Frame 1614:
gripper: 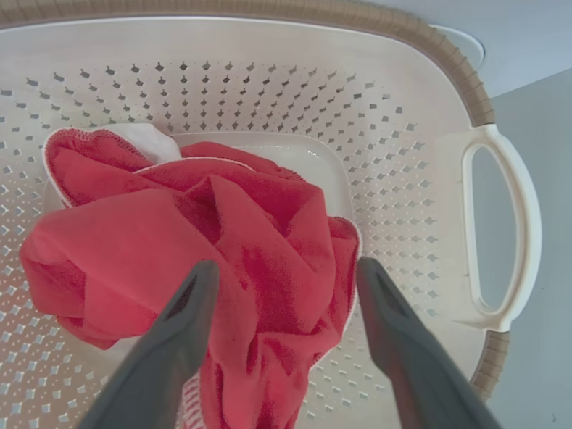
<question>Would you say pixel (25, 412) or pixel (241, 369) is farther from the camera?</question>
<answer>pixel (25, 412)</answer>
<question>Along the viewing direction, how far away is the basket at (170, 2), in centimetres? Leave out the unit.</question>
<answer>16.2</answer>
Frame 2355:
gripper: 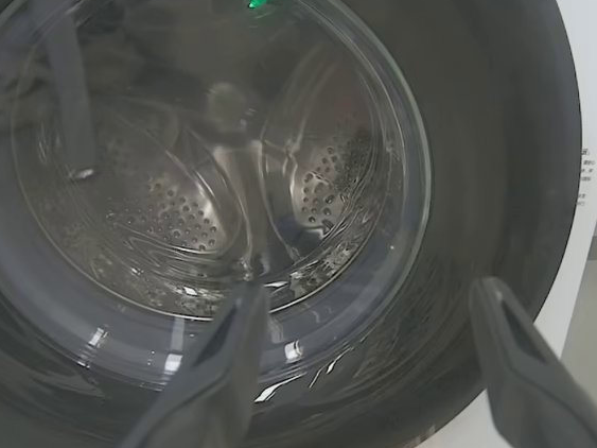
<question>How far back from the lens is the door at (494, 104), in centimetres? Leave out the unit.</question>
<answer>31.3</answer>
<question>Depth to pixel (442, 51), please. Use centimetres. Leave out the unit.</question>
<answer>30.6</answer>
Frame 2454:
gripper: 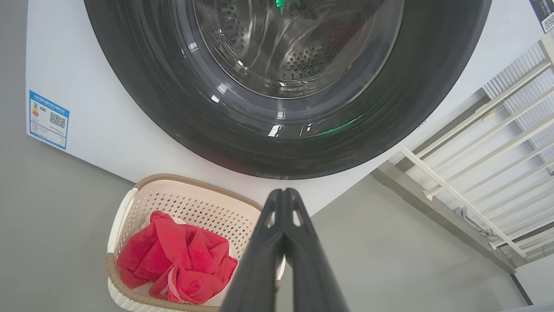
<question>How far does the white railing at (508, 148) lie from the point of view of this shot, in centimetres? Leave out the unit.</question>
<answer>140.0</answer>
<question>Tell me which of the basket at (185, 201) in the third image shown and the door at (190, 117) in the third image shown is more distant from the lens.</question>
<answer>basket</answer>
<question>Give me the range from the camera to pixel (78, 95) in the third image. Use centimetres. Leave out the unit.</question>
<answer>39.5</answer>
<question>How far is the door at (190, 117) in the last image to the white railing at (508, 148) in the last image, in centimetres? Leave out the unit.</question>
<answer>187.4</answer>
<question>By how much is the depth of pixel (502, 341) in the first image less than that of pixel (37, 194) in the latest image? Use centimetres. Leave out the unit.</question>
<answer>20.8</answer>
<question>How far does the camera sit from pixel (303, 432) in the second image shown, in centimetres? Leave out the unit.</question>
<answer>40.2</answer>
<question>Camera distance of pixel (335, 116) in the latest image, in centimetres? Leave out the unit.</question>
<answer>40.9</answer>
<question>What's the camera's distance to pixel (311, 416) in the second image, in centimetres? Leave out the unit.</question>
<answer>40.3</answer>
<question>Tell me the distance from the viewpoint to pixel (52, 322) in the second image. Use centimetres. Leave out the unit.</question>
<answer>38.2</answer>
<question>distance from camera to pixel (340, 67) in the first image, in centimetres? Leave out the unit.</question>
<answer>22.1</answer>
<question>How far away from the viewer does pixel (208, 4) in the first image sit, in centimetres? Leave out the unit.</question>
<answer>16.7</answer>
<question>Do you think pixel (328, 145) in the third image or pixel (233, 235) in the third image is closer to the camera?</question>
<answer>pixel (328, 145) in the third image</answer>
